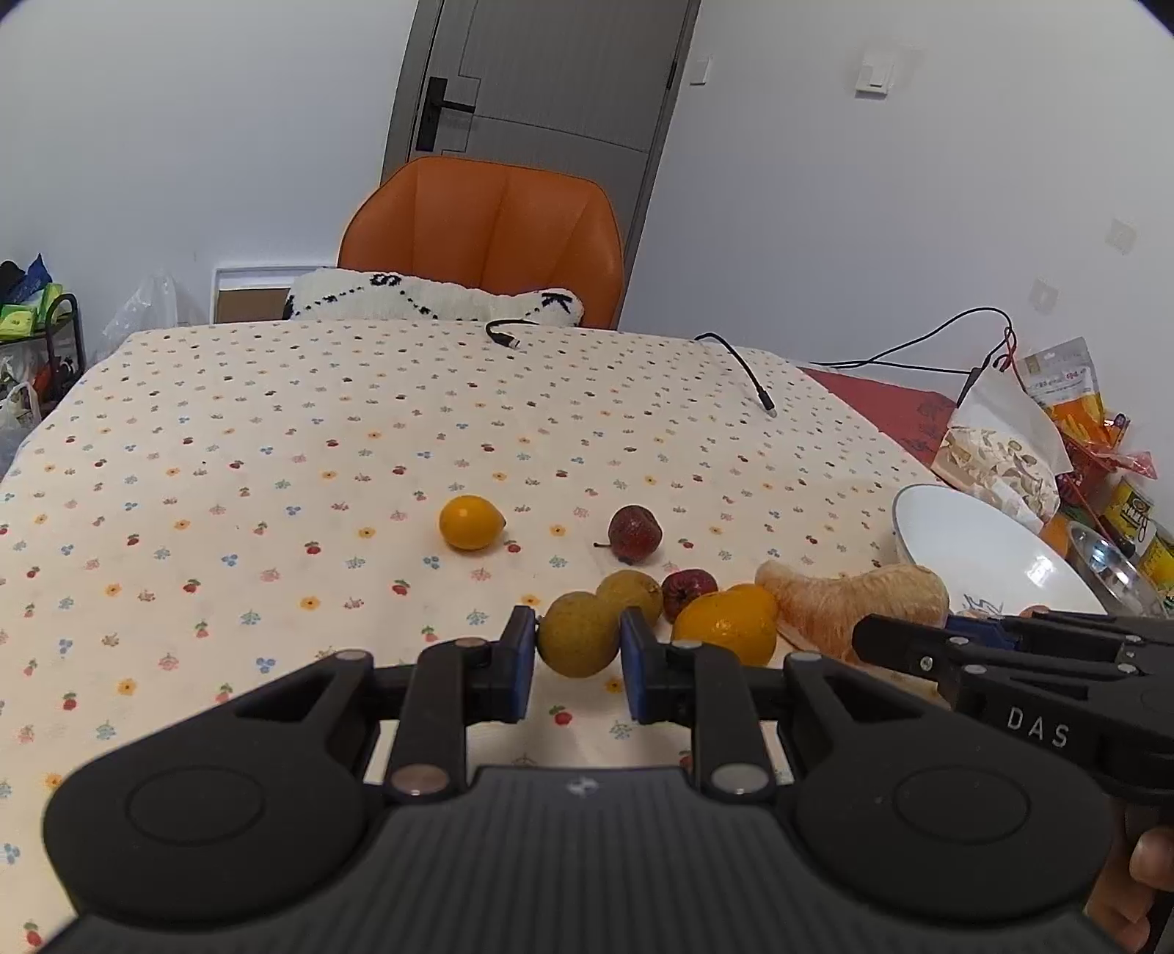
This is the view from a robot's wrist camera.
How far should the jaws open to grab the yellow kumquat?
=> 1.0 inches
How far should the jaws open to grab the dark red fruit?
=> 1.0 inches
How much distance lies between the dark red fruit at (635, 534) and the yellow kumquat at (472, 522), point to point?
=> 2.8 inches
farther from camera: the flower-print tablecloth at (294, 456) or the yellow kumquat?
=> The flower-print tablecloth
